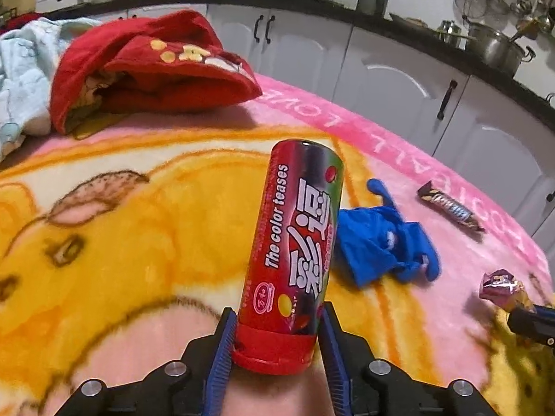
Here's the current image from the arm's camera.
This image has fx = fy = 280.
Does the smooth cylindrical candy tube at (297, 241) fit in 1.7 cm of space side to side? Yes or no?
no

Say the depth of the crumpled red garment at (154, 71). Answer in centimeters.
21.0 cm

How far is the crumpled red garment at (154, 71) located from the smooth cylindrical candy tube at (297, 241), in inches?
9.0 in

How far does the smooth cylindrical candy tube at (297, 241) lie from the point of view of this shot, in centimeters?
10.2 cm

